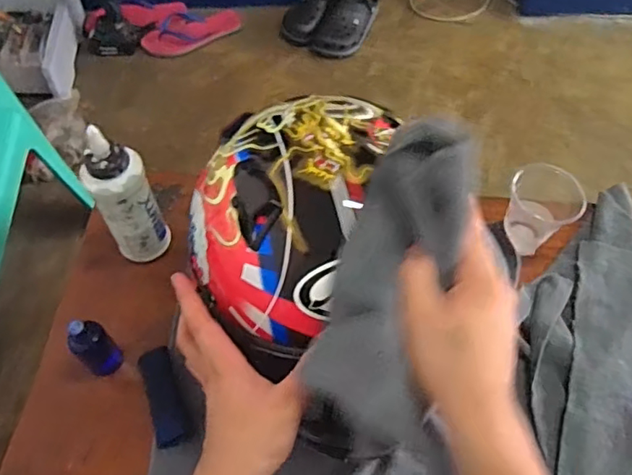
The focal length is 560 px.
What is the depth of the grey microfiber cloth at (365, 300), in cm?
37.3
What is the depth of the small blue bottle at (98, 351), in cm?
57.0
